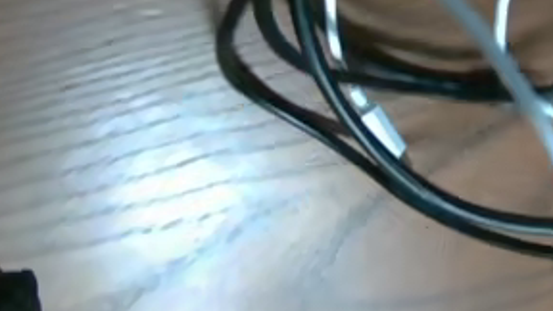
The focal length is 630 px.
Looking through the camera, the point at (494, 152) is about 23.2 cm away.
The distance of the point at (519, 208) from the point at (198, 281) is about 12.7 cm.
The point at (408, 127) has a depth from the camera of 21.7 cm.
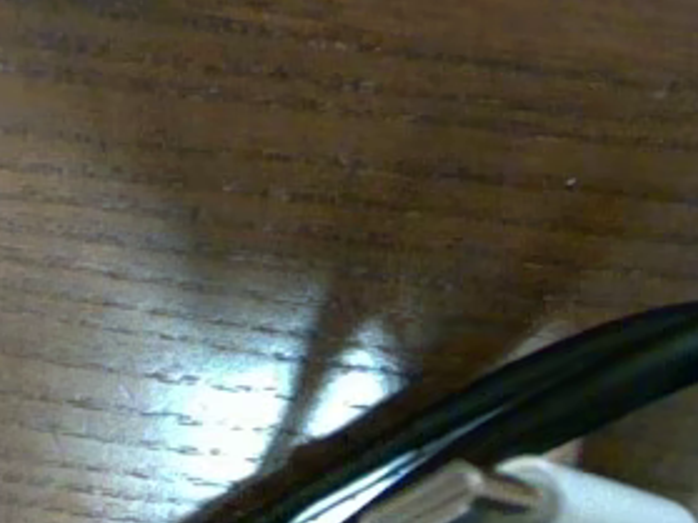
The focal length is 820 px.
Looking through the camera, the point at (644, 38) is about 7.5 cm away.
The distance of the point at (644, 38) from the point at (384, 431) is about 4.7 cm.
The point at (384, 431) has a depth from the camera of 9.1 cm.
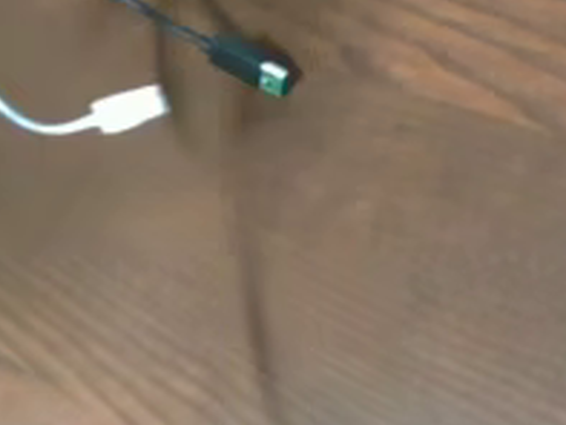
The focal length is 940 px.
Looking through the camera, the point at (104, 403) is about 40.8 cm away.
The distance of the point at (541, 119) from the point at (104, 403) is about 21.8 cm.
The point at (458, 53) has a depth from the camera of 38.2 cm.
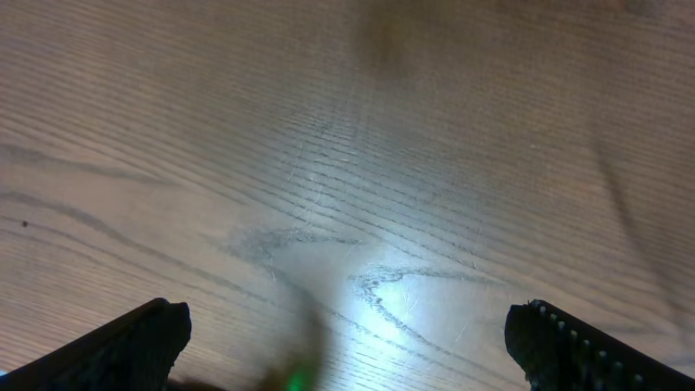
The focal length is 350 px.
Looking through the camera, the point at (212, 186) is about 26.3 cm away.
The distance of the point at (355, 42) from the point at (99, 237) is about 26.1 cm.
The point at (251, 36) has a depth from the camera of 22.5 cm.
